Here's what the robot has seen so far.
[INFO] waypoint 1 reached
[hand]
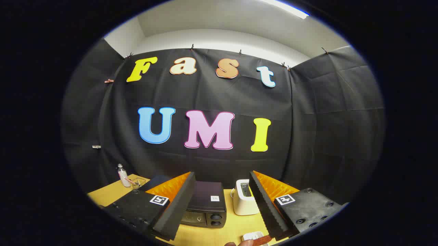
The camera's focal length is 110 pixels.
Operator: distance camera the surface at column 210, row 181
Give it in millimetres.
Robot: 757 mm
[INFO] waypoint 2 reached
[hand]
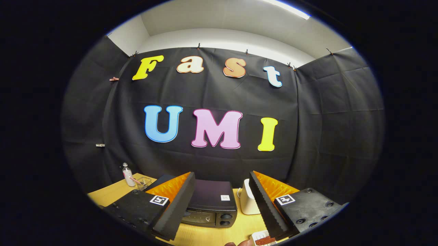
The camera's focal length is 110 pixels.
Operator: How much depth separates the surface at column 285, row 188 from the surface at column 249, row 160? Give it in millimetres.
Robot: 720 mm
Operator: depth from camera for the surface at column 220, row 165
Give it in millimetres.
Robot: 776 mm
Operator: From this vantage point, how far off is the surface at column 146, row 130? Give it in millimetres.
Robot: 729 mm
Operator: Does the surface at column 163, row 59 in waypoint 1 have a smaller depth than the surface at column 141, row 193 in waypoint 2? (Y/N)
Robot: N
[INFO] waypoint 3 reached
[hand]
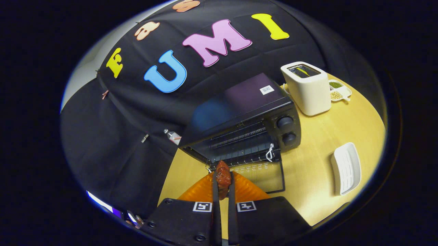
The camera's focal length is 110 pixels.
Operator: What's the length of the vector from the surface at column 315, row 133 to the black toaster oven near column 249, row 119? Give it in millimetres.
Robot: 237 mm
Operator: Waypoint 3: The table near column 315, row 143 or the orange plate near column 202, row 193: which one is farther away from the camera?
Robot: the table
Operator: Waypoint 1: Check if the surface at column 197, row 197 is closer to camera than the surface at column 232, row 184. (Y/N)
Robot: Y
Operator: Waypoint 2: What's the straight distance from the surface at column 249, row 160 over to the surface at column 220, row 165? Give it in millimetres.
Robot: 221 mm
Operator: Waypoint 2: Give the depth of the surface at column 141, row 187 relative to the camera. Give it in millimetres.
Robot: 457 mm
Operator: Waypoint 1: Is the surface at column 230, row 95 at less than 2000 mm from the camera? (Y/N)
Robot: Y
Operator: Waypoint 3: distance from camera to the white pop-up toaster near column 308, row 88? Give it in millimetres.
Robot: 235 mm
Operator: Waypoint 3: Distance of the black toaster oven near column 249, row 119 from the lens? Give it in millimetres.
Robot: 218 mm
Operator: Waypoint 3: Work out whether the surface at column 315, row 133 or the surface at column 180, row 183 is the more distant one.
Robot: the surface at column 180, row 183
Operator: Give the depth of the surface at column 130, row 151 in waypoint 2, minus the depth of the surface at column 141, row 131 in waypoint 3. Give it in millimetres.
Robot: -207 mm
